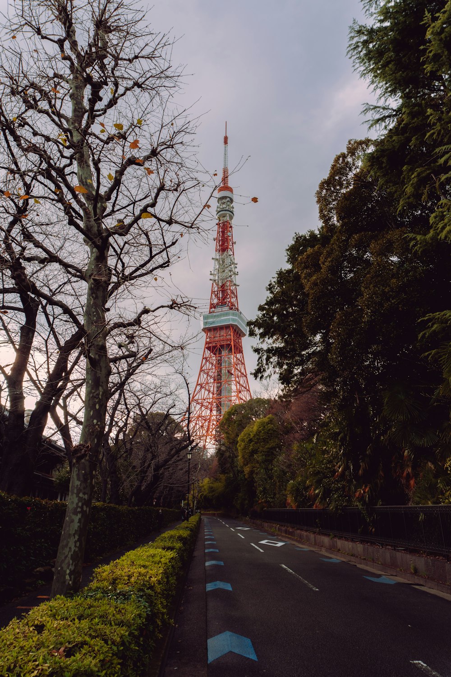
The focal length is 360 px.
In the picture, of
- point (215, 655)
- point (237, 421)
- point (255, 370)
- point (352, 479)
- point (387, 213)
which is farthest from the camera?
point (237, 421)

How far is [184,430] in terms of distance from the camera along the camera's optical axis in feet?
82.8

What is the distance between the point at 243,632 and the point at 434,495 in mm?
6082

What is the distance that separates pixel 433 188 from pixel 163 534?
11666 mm

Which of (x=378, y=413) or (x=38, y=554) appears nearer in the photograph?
(x=38, y=554)

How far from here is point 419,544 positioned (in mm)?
8562

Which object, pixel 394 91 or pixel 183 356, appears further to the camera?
pixel 394 91

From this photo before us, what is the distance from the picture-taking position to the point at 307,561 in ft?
35.4

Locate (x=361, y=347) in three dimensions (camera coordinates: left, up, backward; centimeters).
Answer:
(-346, -22, -921)

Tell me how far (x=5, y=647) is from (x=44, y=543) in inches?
297

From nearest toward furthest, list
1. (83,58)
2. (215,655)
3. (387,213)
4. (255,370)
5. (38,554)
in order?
(215,655) → (83,58) → (38,554) → (387,213) → (255,370)

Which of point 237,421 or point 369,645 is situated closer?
point 369,645

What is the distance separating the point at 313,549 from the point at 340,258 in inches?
447

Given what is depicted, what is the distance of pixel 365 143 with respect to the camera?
11.3 metres

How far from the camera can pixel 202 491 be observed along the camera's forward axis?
5934 centimetres

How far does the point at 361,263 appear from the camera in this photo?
34.7 ft

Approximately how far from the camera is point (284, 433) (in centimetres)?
2772

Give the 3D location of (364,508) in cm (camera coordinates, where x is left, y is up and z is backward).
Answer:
(-436, -535, -1141)

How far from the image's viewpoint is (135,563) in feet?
17.5

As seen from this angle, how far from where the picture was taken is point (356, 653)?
158 inches

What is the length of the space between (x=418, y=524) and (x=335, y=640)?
5.35 meters

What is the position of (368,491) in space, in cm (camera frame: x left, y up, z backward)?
(-442, -473, -1123)

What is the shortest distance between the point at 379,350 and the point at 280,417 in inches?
843
